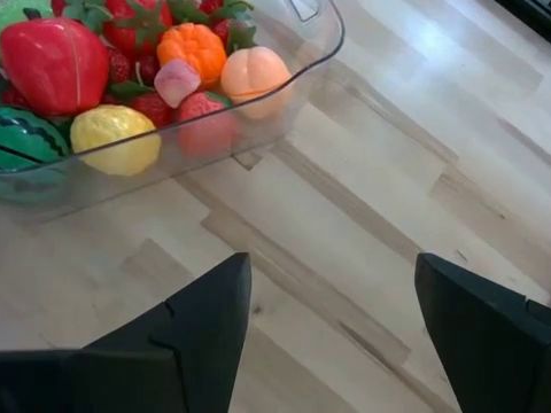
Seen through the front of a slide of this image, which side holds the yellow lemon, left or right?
left
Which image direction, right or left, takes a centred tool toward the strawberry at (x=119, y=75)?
left
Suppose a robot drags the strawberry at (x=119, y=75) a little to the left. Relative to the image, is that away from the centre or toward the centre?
away from the centre
